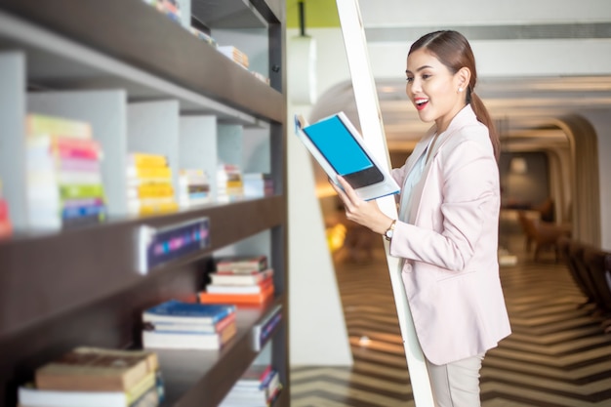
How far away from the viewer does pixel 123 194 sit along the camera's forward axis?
1.45m

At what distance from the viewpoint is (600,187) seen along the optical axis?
11.2 metres

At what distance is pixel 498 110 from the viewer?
39.2ft

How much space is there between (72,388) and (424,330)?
4.07 feet

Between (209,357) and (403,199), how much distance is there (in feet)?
3.00

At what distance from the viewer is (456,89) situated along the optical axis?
2.23m

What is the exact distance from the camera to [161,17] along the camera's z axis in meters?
1.50

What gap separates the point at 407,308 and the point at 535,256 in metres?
12.9

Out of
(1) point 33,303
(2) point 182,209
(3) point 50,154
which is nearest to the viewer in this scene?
(1) point 33,303

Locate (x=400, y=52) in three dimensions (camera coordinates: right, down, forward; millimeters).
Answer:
(791, -1258, 5570)

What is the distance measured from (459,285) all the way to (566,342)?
4.90 meters

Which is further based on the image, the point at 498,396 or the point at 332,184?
the point at 498,396

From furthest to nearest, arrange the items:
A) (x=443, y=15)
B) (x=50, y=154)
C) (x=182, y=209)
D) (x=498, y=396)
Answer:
(x=443, y=15)
(x=498, y=396)
(x=182, y=209)
(x=50, y=154)

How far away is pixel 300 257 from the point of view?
5.51 metres

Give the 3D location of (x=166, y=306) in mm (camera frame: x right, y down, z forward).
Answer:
(-464, 345, 2234)

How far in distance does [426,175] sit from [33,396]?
1.36 meters

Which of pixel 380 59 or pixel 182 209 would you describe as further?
pixel 380 59

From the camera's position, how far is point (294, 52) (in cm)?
485

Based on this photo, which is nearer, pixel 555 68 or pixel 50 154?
pixel 50 154

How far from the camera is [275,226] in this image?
3037 millimetres

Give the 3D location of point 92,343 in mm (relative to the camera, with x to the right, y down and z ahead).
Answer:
(-611, 400, 1919)

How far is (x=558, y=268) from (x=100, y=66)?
12.5m

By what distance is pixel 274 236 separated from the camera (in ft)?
10.1
